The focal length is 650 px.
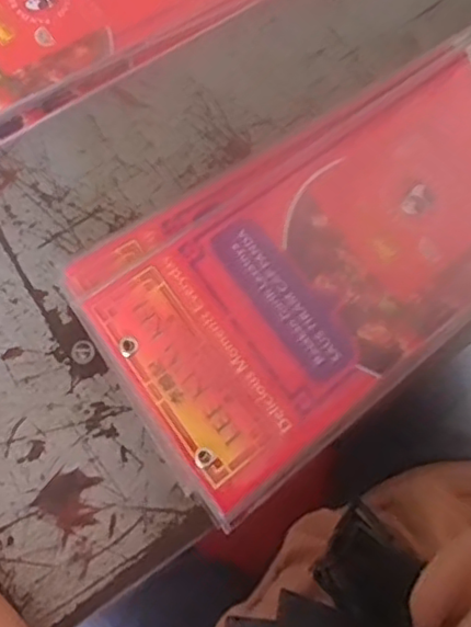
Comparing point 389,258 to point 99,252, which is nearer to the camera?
point 99,252

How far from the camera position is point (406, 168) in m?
0.339

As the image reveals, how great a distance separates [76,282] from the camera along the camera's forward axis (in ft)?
0.956

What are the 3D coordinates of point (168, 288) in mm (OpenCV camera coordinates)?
(-31, -12, 295)

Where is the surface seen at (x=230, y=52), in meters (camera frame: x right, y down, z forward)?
(-0.003, -0.161, 0.383)

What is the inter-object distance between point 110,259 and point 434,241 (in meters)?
0.161

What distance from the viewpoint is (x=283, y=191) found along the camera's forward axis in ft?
1.058

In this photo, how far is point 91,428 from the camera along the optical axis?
32.0cm

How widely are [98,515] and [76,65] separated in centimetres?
23.6

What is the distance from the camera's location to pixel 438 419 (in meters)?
0.598

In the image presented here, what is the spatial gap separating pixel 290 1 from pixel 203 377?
253 mm

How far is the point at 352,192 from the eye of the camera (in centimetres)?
33.0

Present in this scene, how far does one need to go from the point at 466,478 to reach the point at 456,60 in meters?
0.280

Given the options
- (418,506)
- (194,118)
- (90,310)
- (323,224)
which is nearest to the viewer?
(90,310)

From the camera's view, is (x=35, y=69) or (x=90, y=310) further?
(x=35, y=69)

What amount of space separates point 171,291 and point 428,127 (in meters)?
0.164

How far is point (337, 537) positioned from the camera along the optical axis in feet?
1.325

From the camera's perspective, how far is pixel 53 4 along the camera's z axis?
1.127ft

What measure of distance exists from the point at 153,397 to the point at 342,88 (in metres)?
0.225

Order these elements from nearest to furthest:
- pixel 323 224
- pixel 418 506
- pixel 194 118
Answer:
1. pixel 323 224
2. pixel 194 118
3. pixel 418 506

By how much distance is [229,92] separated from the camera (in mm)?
376

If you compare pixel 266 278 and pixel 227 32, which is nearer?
pixel 266 278

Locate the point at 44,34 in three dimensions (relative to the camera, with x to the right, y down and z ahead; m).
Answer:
(-0.108, -0.158, 0.338)
